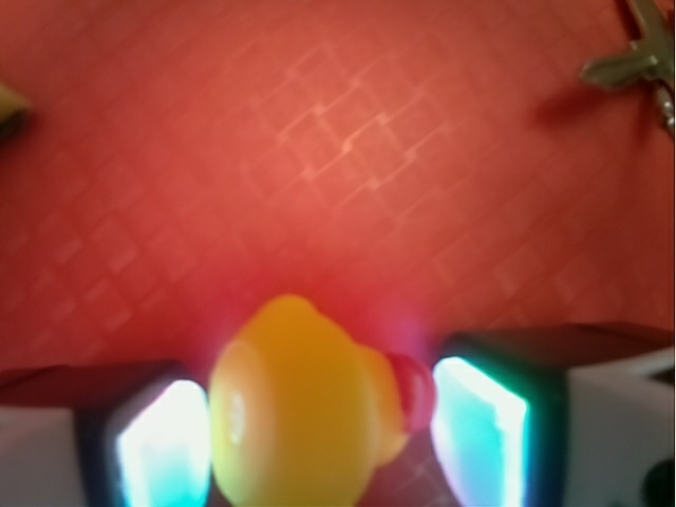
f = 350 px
### Range to the surface at <405, 118> in cm?
6.1 cm.

### The surface at <421, 475> is how far from the camera in cm?
6.5 cm.

### Give me the range from the camera to the surface at <23, 362>. (in cm)
6.4 cm.

### How far off is the surface at <68, 21> from whoever took this picture in cm?
6.1 cm.

### What's the range from the camera to the surface at <190, 35> in cm?
6.1 cm.

### Estimate depth: the surface at <579, 273>. (in cm)
6.2 cm.

### How far off is the surface at <106, 242> from whoever took this picture in cm?
6.2 cm.

### Distance of the surface at <106, 242> relative to the surface at <579, 273> in cm?
8.8 cm.

